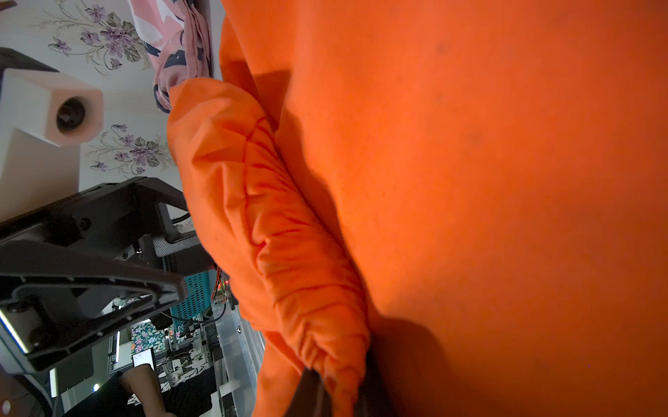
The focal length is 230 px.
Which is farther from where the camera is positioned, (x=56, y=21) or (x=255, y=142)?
(x=56, y=21)

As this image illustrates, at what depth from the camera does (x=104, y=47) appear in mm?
435

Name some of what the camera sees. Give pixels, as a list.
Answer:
- thick roll (253, 217)

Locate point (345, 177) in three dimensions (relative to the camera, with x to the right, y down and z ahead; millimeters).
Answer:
(4, -9, 73)

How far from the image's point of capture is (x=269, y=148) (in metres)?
0.10

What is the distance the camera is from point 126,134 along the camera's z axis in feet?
1.69

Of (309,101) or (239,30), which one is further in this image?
(239,30)

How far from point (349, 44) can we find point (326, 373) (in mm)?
85

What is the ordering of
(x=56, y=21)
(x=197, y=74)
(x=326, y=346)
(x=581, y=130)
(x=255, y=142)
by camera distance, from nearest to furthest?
1. (x=581, y=130)
2. (x=326, y=346)
3. (x=255, y=142)
4. (x=197, y=74)
5. (x=56, y=21)

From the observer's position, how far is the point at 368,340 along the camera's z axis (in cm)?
8.2

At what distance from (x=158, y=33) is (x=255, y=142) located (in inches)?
13.42

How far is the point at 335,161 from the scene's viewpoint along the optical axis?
74mm

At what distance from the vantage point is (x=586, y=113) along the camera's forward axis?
0.133 ft

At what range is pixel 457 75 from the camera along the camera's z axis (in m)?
0.05

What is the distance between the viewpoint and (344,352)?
7.2cm

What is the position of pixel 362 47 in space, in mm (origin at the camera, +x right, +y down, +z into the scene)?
(7, -37, 58)

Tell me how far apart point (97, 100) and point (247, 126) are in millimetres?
143
